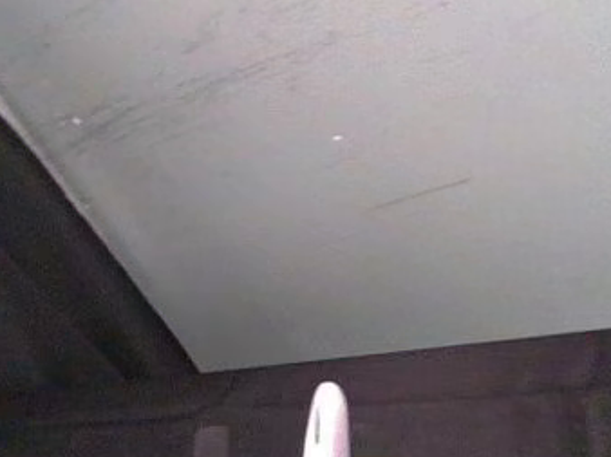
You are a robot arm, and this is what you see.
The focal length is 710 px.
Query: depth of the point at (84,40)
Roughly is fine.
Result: 81 centimetres
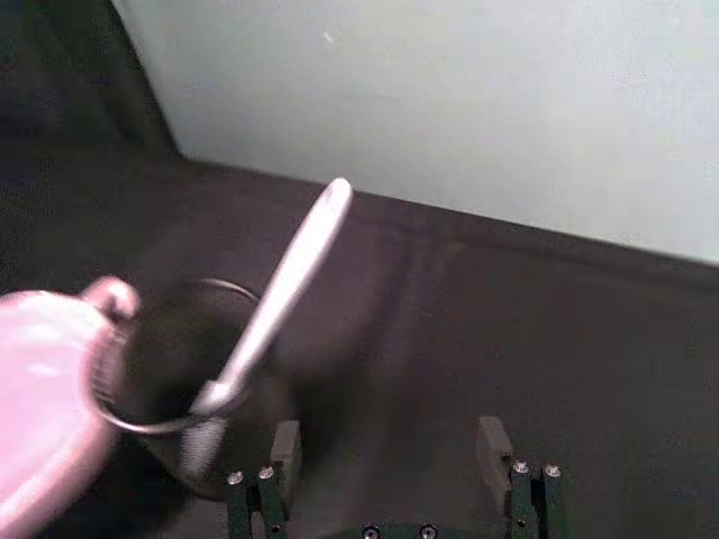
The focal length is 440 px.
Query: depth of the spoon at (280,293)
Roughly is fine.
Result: 21 centimetres
